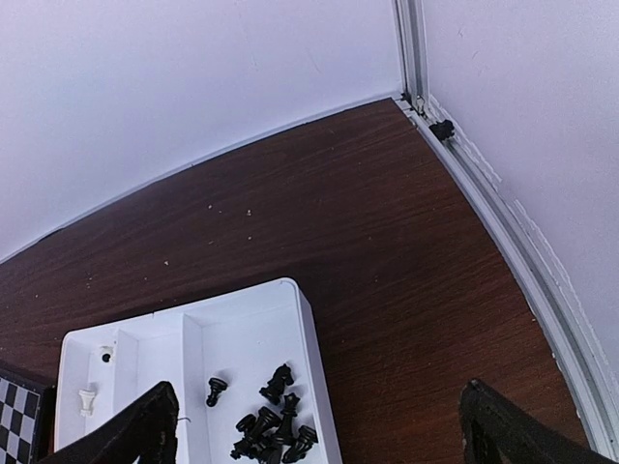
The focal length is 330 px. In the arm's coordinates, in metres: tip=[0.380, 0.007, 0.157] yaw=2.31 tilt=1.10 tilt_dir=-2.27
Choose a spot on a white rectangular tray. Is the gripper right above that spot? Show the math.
White rectangular tray: pixel (235, 337)
Spot straight below the gripper: (372, 429)
Gap right in the image ≈ -0.109 m
Gap up in the image ≈ 0.079 m
Image right, in the arm's axes = (cos(yaw), sin(yaw)) = (cos(2.31), sin(2.31)) = (-0.674, 0.739)
Image up, in the arm's axes = (-sin(yaw), cos(yaw)) = (-0.739, -0.674)
Move = gap right × image right + gap up × image up = -0.109 × (-0.674, 0.739) + 0.079 × (-0.739, -0.674) = (0.015, -0.134) m
Goal = tip + move = (0.380, 0.007) + (0.015, -0.134) = (0.395, -0.127) m
Length of the move = √(0.015² + (-0.134)²) = 0.135 m
Lined up (within 0.02 m)? 0.135 ≥ 0.02, so no
